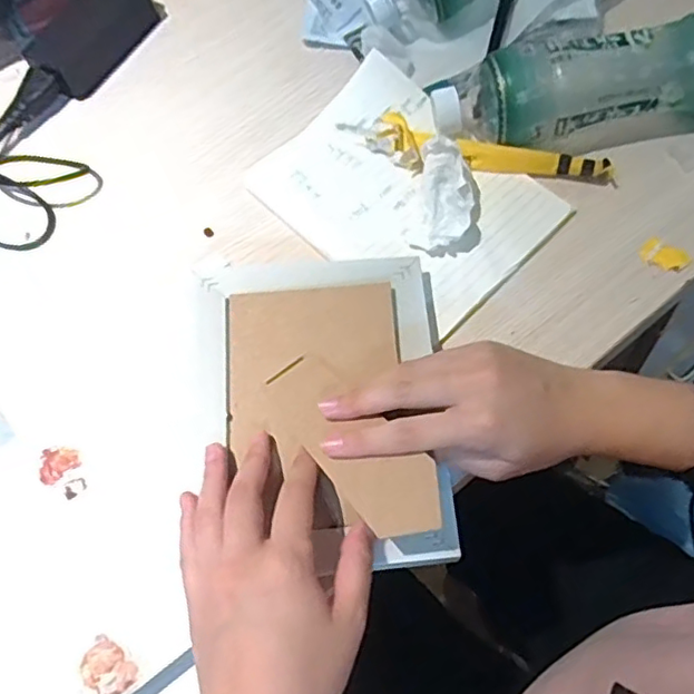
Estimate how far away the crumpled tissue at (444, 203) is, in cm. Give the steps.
Opposite edges: (448, 138), (432, 255)
True span: about 8.0 cm
Span in pixels = sqrt((448 - 432)^2 + (255 - 138)^2) = 118 px
Focal length: about 660 px
Depth = focal length * true span / span in pixels = 660 * 8.0 / 118 = 44.7 cm
